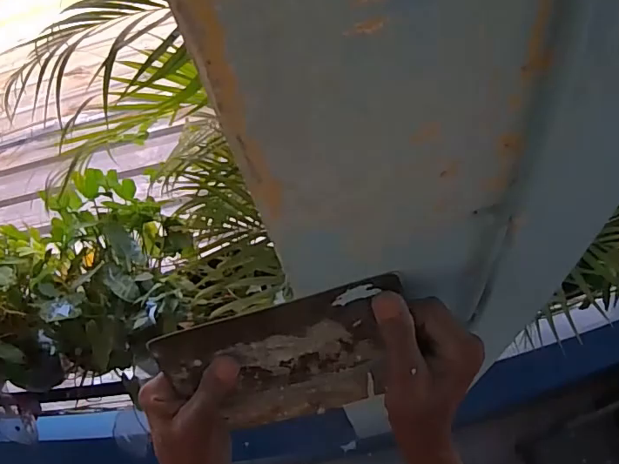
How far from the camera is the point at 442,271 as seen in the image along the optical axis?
0.391 metres

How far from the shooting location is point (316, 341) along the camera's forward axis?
0.396m

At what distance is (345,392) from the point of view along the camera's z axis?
41.2 cm

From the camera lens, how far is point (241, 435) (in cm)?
226.8

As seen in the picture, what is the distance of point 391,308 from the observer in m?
0.369

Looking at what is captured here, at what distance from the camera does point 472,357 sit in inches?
14.54

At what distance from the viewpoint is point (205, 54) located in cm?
16.6
